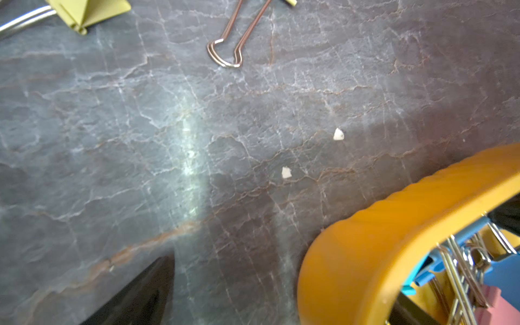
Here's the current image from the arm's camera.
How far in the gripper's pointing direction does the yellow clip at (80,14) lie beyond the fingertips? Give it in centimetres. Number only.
5

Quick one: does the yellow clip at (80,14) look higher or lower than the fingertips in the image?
higher

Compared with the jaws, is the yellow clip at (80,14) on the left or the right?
left

